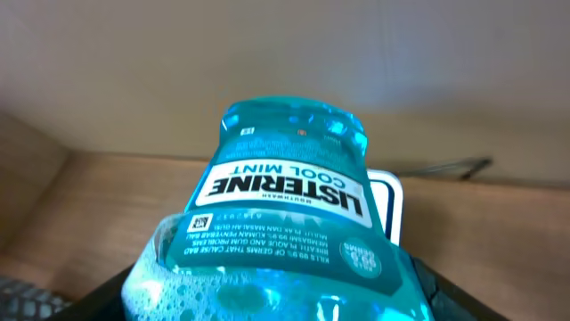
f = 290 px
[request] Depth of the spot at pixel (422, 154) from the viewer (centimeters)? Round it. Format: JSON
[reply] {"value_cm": 35}
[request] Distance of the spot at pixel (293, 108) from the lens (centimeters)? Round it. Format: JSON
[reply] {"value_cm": 13}
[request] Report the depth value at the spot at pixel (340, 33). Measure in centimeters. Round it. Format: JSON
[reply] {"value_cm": 24}
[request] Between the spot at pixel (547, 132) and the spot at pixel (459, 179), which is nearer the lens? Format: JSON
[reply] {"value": "spot at pixel (547, 132)"}
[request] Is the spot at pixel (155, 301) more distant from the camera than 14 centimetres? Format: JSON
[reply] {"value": false}
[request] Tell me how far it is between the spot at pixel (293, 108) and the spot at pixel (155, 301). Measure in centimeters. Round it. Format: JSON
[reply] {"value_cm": 9}
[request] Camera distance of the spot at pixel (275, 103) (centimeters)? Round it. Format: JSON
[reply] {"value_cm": 13}
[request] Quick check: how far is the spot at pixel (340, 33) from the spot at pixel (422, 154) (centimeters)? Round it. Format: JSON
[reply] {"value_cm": 19}
